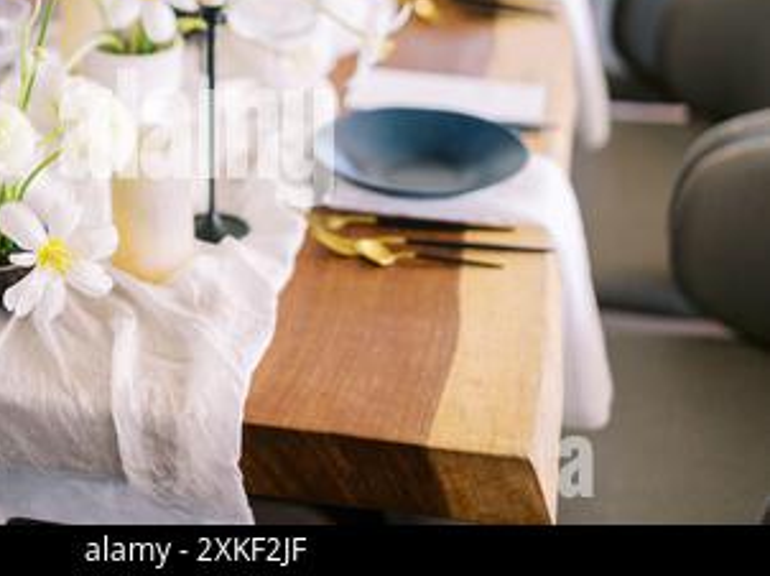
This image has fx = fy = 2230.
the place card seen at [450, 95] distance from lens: 2.43 m
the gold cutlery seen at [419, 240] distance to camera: 2.11 m
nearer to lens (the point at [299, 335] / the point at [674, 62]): the point at [299, 335]
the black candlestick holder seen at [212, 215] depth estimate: 2.09 m
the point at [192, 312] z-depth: 1.96 m
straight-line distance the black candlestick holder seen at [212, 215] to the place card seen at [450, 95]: 0.45 m
